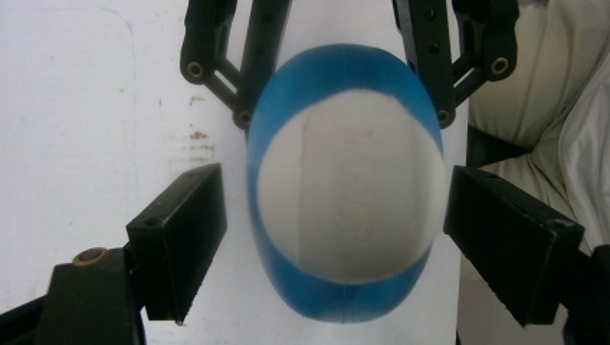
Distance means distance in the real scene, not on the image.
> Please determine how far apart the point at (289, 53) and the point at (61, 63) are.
216 mm
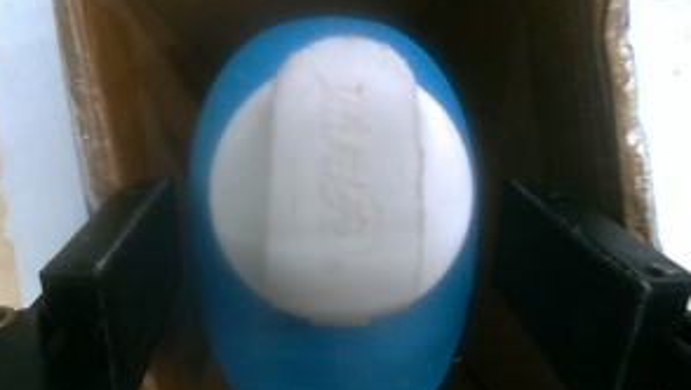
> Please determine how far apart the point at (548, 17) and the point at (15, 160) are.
266 mm
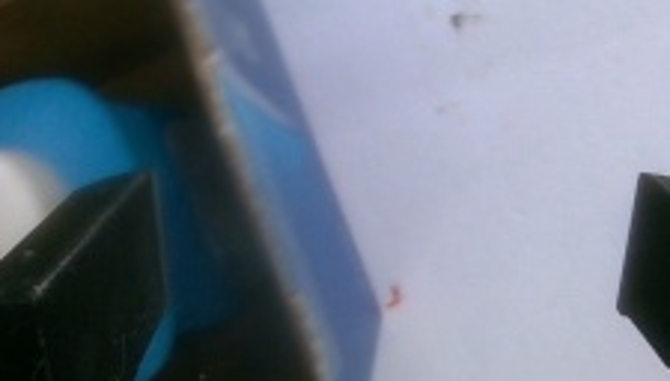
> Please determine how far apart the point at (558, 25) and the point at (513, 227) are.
97 mm
